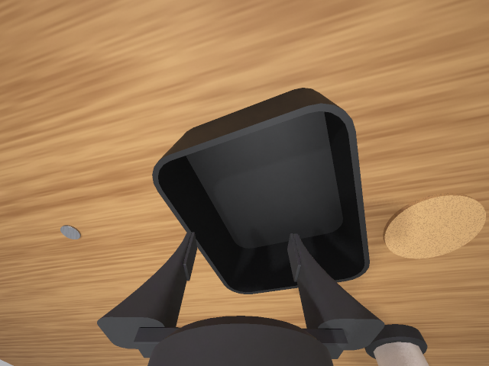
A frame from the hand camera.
Q1. lateral offset of the bin at (270, 191) from the gripper fingers?
(A) 28 millimetres to the left (B) 28 millimetres to the right
A1. B

Q2. Am I, at my fingertips, closer than 570 millimetres to the coin at (70, 232)?
(A) No (B) Yes
A2. B

Q3. I need to line up with the coaster at (434, 226). How far sideways?
(A) 197 millimetres to the left (B) 197 millimetres to the right
A3. B

Q4. Is the point at (137, 47) on the gripper's right or left side?
(A) right (B) left
A4. B

